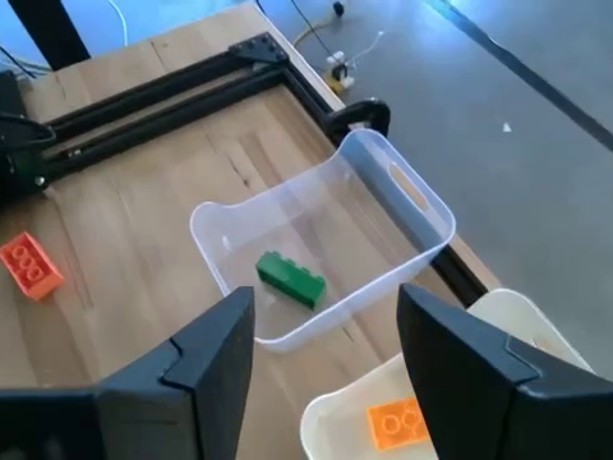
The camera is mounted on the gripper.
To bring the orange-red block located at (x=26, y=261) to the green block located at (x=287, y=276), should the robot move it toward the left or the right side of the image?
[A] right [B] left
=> [A]
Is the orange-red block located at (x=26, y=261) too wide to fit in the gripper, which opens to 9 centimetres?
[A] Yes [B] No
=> [B]
